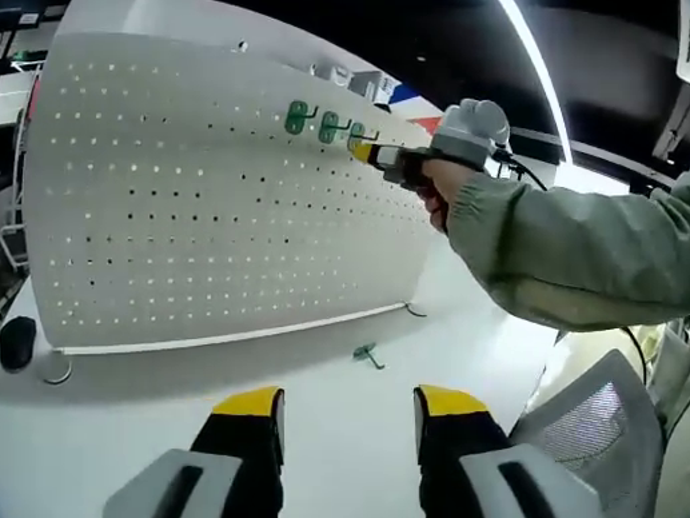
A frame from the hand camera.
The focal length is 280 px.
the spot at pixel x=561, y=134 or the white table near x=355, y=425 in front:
white table near x=355, y=425
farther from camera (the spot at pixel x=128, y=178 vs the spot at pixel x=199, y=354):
spot at pixel x=199, y=354
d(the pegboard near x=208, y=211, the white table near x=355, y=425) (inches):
11.8
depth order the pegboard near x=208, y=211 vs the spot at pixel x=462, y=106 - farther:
pegboard near x=208, y=211
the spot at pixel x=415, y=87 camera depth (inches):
140.5
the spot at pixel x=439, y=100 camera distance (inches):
152.5
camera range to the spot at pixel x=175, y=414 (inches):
8.9
